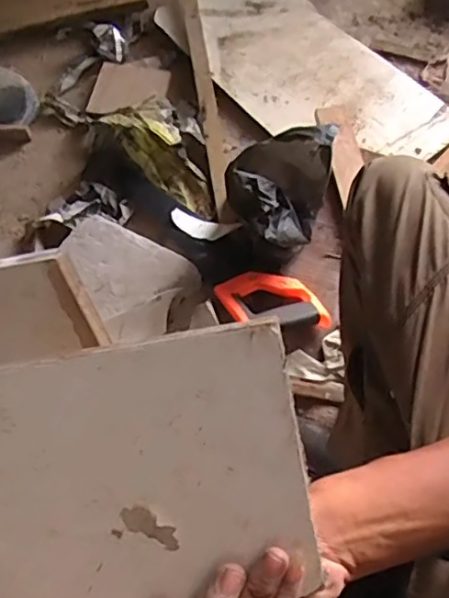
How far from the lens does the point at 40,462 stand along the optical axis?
30.9cm

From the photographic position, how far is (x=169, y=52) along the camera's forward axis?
109.6 centimetres

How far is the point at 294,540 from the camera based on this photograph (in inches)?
12.02

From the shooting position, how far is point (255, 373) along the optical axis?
0.978ft

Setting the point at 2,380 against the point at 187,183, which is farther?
the point at 187,183

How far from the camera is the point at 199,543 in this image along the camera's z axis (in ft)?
1.031

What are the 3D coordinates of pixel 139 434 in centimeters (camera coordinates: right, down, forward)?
(-4.3, 6.9, 30.5)

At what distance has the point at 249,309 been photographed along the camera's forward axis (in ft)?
2.726

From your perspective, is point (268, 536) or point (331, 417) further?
point (331, 417)

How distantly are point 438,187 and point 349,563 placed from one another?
388 millimetres

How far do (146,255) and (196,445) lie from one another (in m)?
0.578

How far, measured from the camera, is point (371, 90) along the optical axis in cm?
103.1

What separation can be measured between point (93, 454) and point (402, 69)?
97.2 centimetres

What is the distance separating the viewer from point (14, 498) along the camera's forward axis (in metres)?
0.316

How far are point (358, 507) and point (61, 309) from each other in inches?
9.48

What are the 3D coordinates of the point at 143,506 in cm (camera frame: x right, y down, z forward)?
(-4.2, 10.9, 31.3)

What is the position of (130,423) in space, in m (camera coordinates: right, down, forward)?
(-0.047, 0.063, 0.305)

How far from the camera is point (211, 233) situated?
2.978ft

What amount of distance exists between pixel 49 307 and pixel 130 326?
0.378 meters

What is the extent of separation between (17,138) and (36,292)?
0.700m

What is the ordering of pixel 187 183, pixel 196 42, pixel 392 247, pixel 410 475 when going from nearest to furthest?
pixel 410 475 < pixel 392 247 < pixel 187 183 < pixel 196 42

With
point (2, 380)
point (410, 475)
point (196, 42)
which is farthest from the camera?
point (196, 42)
